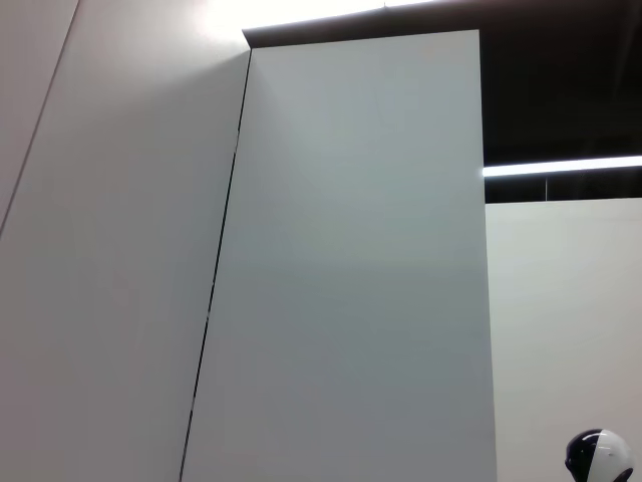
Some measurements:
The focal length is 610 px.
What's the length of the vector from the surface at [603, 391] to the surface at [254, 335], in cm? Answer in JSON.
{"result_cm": 211.7}
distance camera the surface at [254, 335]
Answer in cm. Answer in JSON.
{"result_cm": 88.6}
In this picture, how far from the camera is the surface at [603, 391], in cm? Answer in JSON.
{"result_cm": 251.7}
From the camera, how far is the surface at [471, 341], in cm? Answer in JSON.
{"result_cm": 81.0}
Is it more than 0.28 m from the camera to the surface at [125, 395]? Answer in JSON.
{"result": true}
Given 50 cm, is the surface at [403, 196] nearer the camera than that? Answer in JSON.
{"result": false}
